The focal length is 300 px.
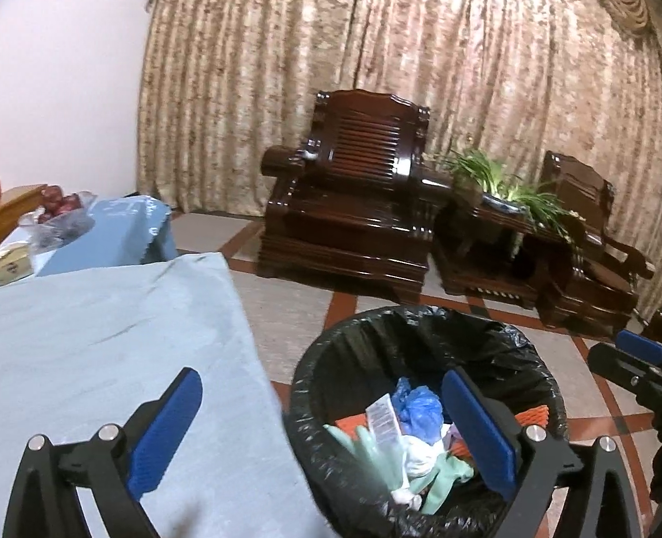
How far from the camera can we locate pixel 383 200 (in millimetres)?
1702

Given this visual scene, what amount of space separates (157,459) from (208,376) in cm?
26.5

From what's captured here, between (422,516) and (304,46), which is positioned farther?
(304,46)

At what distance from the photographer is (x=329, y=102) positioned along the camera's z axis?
163.3cm

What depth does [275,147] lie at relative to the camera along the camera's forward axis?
4.170 ft

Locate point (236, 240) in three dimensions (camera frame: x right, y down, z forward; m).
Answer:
(-0.591, -0.182, 1.806)

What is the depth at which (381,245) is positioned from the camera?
131.0 cm

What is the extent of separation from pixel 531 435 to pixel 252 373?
11.32 inches

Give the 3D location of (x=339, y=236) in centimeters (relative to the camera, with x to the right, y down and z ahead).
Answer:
(3.7, -14.4, 131.9)

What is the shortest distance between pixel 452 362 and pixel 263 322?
86.9 cm

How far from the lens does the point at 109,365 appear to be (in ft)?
0.940

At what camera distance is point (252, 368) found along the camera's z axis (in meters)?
0.307

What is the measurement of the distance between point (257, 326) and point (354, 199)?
35.74 inches

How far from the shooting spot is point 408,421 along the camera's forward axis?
1.209 feet

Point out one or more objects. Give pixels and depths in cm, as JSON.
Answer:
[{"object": "bin", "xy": [505, 332], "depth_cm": 37.3}, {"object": "bench", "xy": [77, 335], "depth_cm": 31.2}]

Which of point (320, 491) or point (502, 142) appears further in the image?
point (502, 142)

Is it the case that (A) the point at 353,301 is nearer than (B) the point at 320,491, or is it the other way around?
(B) the point at 320,491

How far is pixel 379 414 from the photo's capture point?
14.20 inches
